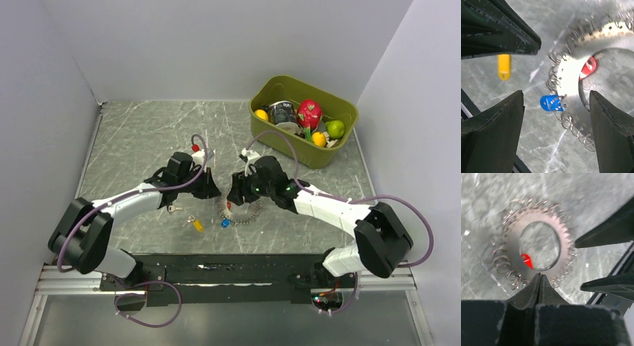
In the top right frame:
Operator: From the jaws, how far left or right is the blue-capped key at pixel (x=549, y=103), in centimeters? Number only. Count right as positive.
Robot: -1.2
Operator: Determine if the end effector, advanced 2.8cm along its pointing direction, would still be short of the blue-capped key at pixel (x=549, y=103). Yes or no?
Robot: Yes
